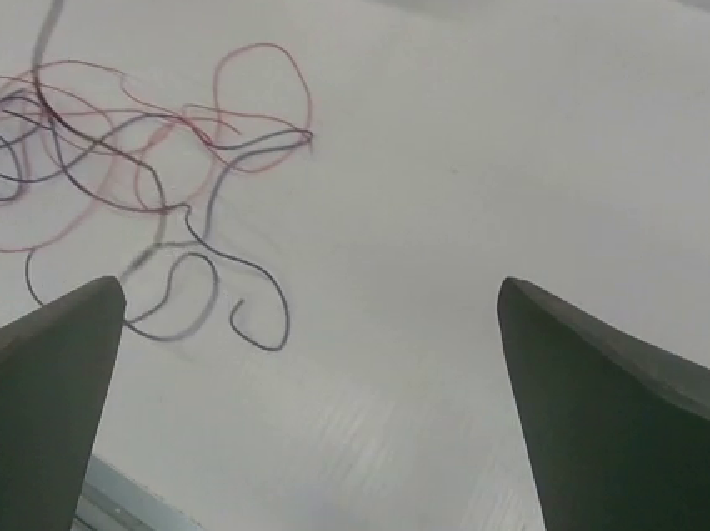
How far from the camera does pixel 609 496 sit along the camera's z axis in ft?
0.329

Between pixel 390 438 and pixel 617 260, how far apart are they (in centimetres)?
17.3

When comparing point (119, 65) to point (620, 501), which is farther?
point (119, 65)

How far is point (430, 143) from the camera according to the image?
1.417 ft

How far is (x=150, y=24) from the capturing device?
479mm

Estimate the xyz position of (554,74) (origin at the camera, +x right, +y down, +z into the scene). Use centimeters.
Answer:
(13.5, -13.2, 44.2)

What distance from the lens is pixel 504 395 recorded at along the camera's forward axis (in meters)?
0.379

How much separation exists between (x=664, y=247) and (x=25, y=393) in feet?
1.261

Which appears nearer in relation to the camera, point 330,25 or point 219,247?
point 219,247

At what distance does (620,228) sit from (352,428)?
0.667ft

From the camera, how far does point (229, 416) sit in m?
0.385

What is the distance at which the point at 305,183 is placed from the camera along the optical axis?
0.430 m

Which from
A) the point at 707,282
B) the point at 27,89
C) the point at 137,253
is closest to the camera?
the point at 707,282

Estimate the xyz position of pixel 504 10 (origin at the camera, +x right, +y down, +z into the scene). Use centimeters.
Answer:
(10.7, -18.5, 46.2)

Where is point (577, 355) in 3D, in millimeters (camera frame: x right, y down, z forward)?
(36, 15, 110)

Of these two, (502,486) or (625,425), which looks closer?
(625,425)

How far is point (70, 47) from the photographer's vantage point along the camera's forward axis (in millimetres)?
477

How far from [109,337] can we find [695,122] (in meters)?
0.410

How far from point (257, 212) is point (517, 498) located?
231 millimetres

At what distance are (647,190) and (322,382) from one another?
0.234 meters

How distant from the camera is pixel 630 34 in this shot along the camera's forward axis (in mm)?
448

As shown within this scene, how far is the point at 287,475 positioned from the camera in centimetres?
37.2

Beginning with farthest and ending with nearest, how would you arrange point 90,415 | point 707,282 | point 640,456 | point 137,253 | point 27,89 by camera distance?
point 27,89, point 137,253, point 707,282, point 90,415, point 640,456
